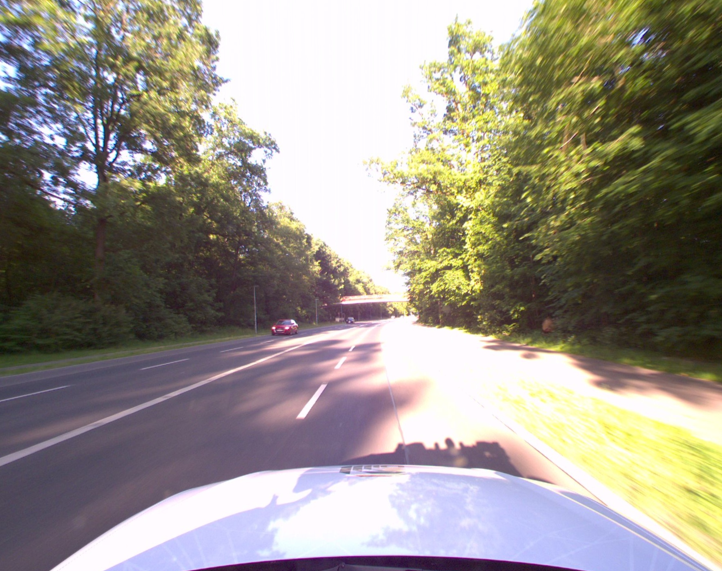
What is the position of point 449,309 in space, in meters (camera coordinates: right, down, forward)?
(10.22, 2.78, 45.32)

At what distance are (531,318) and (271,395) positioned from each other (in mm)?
18154

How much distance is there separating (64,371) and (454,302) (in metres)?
30.3

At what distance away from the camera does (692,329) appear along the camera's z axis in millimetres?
9892

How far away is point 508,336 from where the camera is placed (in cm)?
2124

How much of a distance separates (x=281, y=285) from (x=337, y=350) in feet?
128

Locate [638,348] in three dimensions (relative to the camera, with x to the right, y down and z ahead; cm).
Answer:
(913, 205, 1278)

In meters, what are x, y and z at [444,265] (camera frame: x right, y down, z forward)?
(7.09, -1.59, 33.69)

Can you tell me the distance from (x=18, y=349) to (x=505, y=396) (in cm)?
2076

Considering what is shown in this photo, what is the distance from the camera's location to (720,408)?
5.76m

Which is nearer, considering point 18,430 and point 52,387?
point 18,430

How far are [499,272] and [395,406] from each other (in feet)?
51.1

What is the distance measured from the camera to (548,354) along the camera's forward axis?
13837 millimetres

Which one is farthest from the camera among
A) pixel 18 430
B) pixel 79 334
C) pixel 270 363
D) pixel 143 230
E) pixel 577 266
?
pixel 143 230

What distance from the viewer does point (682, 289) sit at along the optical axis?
9.38m

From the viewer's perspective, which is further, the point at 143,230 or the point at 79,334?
the point at 143,230

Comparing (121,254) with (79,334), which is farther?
(121,254)

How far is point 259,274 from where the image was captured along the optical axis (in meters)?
44.1

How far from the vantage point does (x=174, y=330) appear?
30.8 meters

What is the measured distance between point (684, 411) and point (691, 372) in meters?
4.02

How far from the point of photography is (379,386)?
8.49 m

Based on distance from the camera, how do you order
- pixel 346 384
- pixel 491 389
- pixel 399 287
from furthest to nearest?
pixel 399 287, pixel 346 384, pixel 491 389

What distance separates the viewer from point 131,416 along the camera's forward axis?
618 centimetres
